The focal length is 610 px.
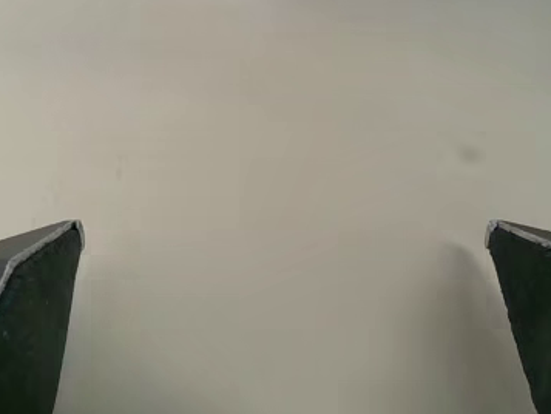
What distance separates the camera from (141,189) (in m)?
0.115

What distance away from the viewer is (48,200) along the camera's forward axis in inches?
4.33

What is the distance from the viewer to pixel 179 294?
10.0 cm

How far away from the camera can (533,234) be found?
9.1 centimetres

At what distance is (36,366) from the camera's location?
2.92 inches

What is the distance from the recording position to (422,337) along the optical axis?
10.1cm

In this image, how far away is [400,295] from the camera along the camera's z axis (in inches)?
4.19

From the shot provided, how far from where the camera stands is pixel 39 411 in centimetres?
7.4
